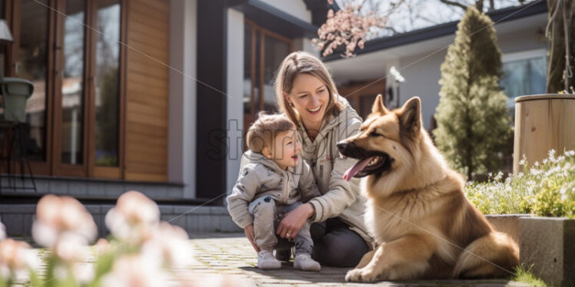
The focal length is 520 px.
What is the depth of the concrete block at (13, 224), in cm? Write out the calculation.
Opposite edges: (0, 221), (26, 221)
Real span ≈ 26.6 cm
Span in the image = 26 - 0 = 26 px
Depth = focal length × real span / span in the image = 520 × 26.6 / 26 = 532.0 cm
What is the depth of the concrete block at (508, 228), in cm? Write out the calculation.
Opposite edges: (485, 216), (530, 216)
Real span ≈ 30.4 cm
Span in the image = 530 - 485 = 45 px
Depth = focal length × real span / span in the image = 520 × 30.4 / 45 = 351.3 cm
